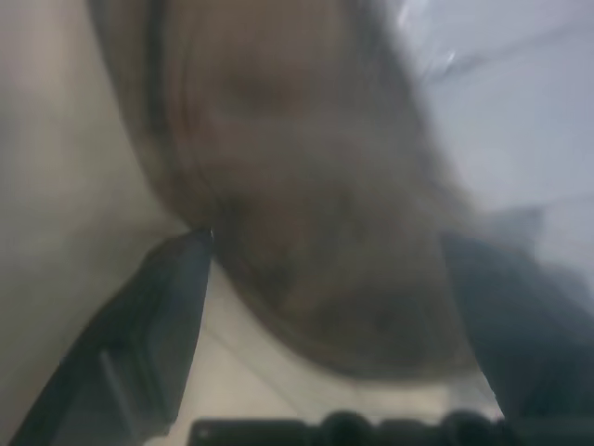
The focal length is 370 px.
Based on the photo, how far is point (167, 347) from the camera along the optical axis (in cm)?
7.0

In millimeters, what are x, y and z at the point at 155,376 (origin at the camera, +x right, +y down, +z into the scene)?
(-25, 27, 66)

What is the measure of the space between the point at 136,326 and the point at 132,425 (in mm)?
18

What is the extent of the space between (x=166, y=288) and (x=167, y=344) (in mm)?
11

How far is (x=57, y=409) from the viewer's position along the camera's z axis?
5.4 cm

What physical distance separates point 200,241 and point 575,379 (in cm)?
8.3

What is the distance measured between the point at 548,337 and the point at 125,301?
77 millimetres

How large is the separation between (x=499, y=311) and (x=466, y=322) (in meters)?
0.011

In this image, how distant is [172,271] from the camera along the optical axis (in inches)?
2.97

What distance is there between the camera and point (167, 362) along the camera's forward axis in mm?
70

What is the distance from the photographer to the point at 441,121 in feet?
0.434

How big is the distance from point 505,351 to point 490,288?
14 millimetres

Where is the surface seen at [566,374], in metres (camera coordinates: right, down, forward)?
(0.046, 0.025, 0.061)

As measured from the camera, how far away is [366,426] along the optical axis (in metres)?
0.059

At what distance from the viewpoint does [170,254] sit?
0.082 meters

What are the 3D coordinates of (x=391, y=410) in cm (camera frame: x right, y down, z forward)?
(3.4, 6.7, 13.1)

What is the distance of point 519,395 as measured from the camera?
6.9cm

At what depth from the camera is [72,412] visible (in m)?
0.054
